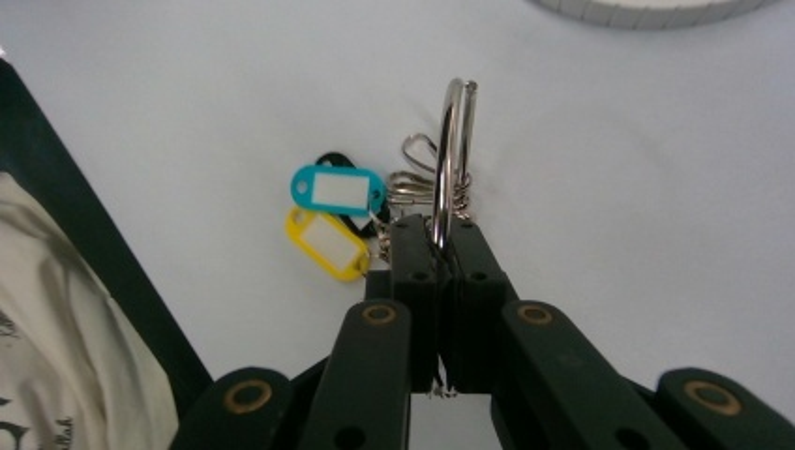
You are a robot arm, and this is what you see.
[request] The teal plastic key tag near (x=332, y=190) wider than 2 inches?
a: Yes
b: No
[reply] b: No
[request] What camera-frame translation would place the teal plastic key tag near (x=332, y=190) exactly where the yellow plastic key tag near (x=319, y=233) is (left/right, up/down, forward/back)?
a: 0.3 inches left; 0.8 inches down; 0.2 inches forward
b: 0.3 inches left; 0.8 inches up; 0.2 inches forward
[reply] a: 0.3 inches left; 0.8 inches down; 0.2 inches forward
